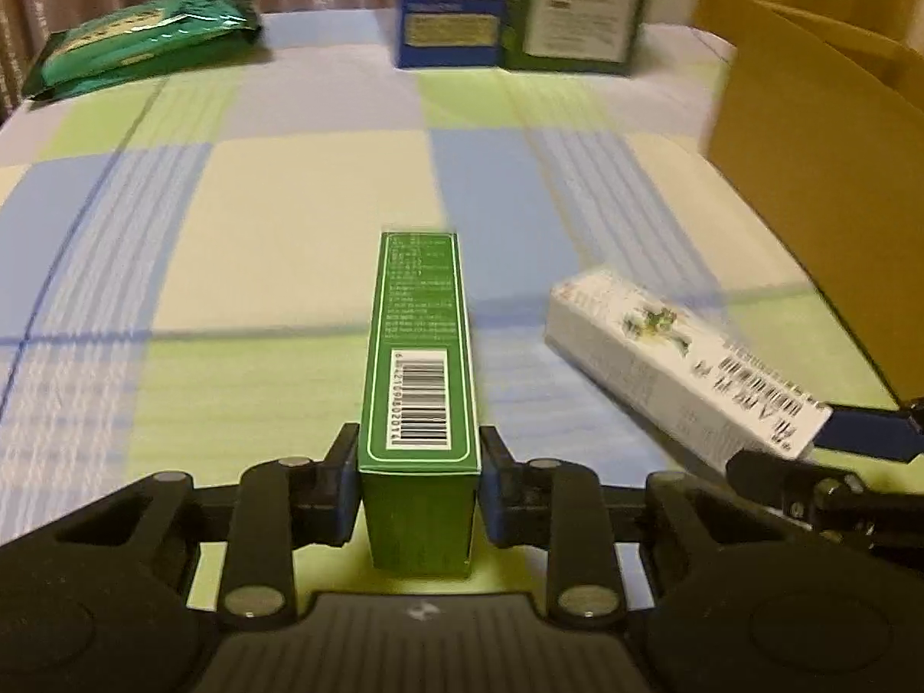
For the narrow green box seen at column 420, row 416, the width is 2.9 cm.
